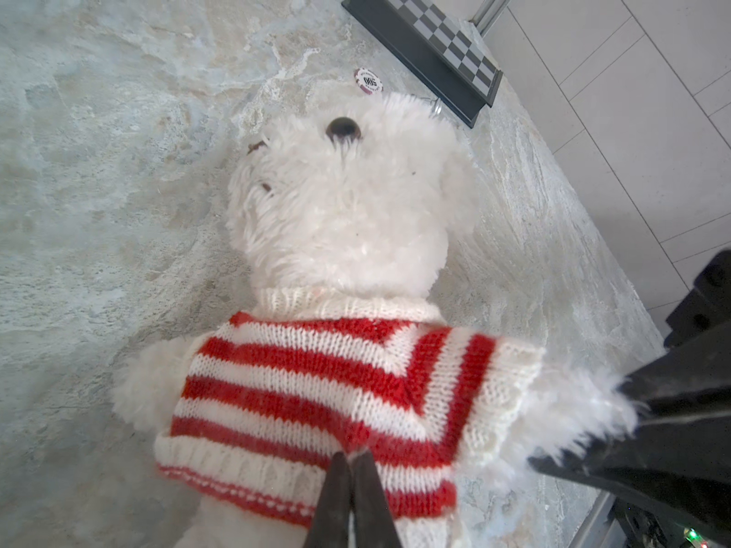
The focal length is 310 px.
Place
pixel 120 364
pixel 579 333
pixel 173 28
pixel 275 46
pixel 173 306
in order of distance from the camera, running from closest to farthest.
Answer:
pixel 120 364, pixel 173 306, pixel 173 28, pixel 275 46, pixel 579 333

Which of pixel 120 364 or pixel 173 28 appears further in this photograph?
pixel 173 28

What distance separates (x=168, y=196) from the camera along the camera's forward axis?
21.8cm

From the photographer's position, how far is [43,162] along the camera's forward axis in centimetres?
18.8

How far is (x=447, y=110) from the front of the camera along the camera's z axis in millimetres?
477

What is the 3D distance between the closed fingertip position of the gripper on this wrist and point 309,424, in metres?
0.019

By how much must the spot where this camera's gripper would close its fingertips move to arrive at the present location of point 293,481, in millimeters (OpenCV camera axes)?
(-19, 9, 7)

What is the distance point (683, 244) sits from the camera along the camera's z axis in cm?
54.7

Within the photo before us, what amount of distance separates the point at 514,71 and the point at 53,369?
2.793ft

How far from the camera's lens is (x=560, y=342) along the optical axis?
15.21 inches

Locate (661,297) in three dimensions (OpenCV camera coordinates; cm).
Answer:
(53.2, 4.2, 57.7)

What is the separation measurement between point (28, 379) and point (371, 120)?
0.687 feet

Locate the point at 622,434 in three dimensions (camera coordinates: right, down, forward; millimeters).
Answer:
(72, 42, 88)

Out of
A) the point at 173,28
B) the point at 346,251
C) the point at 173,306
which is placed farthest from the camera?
the point at 173,28

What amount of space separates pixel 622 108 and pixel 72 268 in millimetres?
788

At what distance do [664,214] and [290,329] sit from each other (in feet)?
2.330

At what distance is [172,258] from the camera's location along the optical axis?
202 mm

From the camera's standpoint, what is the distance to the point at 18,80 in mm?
200

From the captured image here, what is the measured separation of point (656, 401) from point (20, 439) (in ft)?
0.843

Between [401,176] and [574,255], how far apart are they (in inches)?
18.66

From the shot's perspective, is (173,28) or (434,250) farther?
(173,28)

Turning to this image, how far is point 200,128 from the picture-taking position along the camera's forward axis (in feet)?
0.835

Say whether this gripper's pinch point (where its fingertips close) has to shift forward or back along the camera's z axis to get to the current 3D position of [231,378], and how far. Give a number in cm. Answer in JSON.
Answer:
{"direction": "forward", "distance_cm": 2.5}

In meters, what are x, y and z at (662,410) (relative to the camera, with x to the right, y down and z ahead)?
(0.083, 0.036, 0.089)

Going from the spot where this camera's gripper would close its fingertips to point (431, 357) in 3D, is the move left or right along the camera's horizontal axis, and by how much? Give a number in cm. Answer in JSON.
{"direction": "right", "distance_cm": 2.7}

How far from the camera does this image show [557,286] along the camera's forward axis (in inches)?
17.07

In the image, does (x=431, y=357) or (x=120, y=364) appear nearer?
(x=431, y=357)
